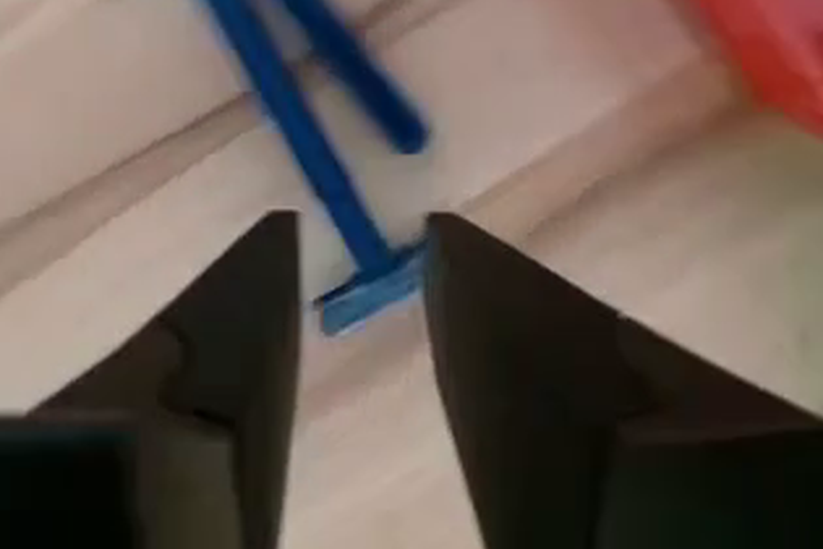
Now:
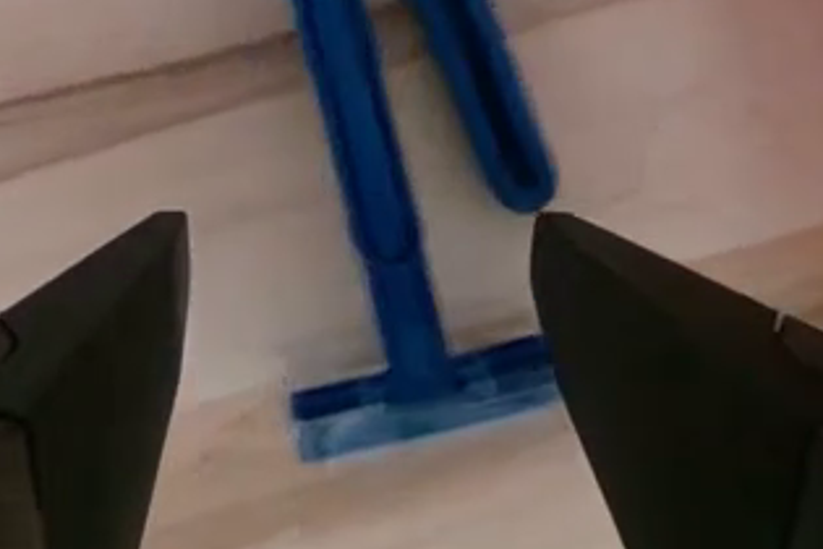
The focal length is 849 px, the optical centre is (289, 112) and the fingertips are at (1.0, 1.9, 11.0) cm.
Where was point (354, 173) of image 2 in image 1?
[305, 162]
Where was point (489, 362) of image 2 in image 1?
[414, 249]
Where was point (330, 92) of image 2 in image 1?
[280, 119]
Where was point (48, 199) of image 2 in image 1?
[139, 225]
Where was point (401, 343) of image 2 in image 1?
[361, 254]
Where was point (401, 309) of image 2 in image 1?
[355, 233]
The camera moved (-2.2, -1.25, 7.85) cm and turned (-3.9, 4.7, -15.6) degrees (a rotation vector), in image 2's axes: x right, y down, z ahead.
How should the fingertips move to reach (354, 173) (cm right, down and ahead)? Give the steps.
Same point in image 1: (305, 162)
Lens distortion: small
With the camera's turn undone = (305, 162) rotated by (3.9, -4.7, 15.6) degrees = (230, 98)
Parallax in x = 230 - 354 = -124 px
Pixels from centre = 230 - 289 = -59 px
Depth = (focal length · move right - pixels from centre · move ahead) / parallax = (849 · (-2.2) - (-59) · 7.85) / (-124) = (-1867.8 - (-463.15)) / (-124) = -1404.65 / (-124) = 11.3 cm
Right of the camera = (x - centre x) · depth / focal length = (354 - 289) · 11.3 / 849 = 0.9 cm
Down from the camera = (y - centre y) · depth / focal length = (173 - 112) · 11.3 / 849 = 0.8 cm
From the fingertips = (right, down, depth) - fingertips = (0.9, 0.8, 11.3) - (1.0, 1.9, 11.0) = (-0.1, -1.1, 0.3) cm
Between the fingers? maybe
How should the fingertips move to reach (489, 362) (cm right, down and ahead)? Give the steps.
Same point in image 1: (414, 249)
Lens distortion: small
With the camera's turn undone = (414, 249) rotated by (3.9, -4.7, 15.6) degrees = (311, 209)
Parallax in x = 311 - 489 = -178 px
Pixels from centre = 311 - 289 = 22 px
Depth = (focal length · move right - pixels from centre · move ahead) / parallax = (849 · (-2.2) - 22 · 7.85) / (-178) = (-1867.8 - 172.7) / (-178) = -2040.5 / (-178) = 11.5 cm
Right of the camera = (x - centre x) · depth / focal length = (489 - 289) · 11.5 / 849 = 2.7 cm
Down from the camera = (y - centre y) · depth / focal length = (362 - 112) · 11.5 / 849 = 3.4 cm
From the fingertips = (right, down, depth) - fingertips = (2.7, 3.4, 11.5) - (1.0, 1.9, 11.0) = (1.7, 1.5, 0.5) cm
Between the fingers? maybe
